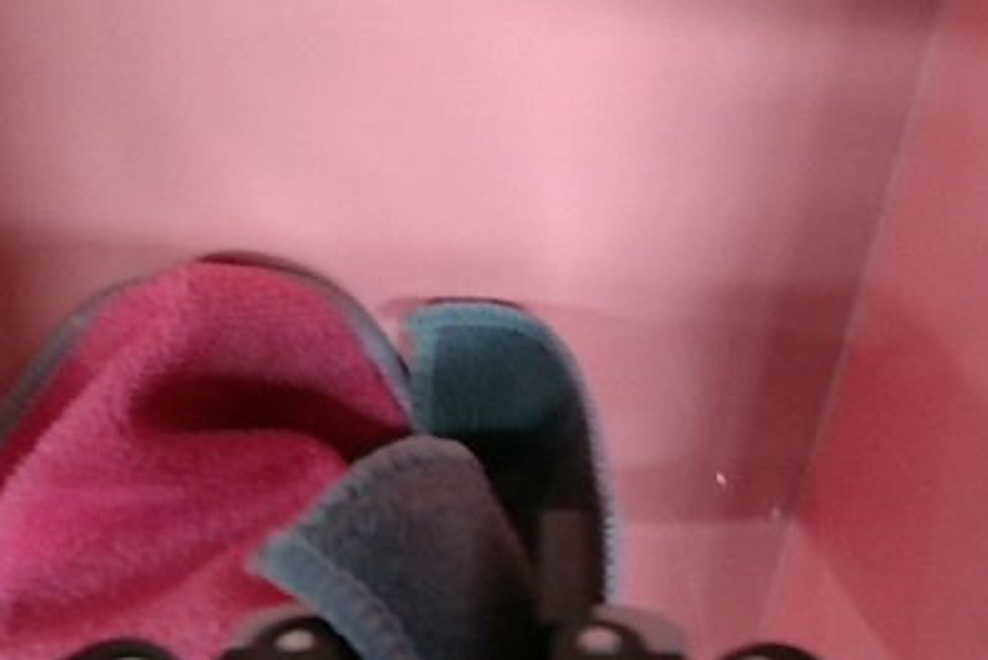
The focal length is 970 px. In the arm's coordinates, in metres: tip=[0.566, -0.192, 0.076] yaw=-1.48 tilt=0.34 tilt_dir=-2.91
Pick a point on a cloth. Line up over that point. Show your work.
Cloth: pixel (163, 481)
Where the gripper would land: (478, 391)
Offset right in the picture: about -0.062 m
Offset up in the picture: about -0.001 m
Picture right, in the arm's axes = (cos(yaw), sin(yaw)) = (cos(-1.48), sin(-1.48)) = (0.091, -0.996)
Picture up, in the arm's axes = (-sin(yaw), cos(yaw)) = (0.996, 0.091)
Move = offset right * picture right + offset up * picture up = -0.062 * (0.091, -0.996) + (-0.001) * (0.996, 0.091) = (-0.007, 0.062) m
Goal = tip + move = (0.566, -0.192) + (-0.007, 0.062) = (0.559, -0.130) m
Distance to move = sqrt((-0.007)^2 + 0.062^2) = 0.062 m
Already lined up (within 0.02 m)? 0.062 >= 0.02, so no
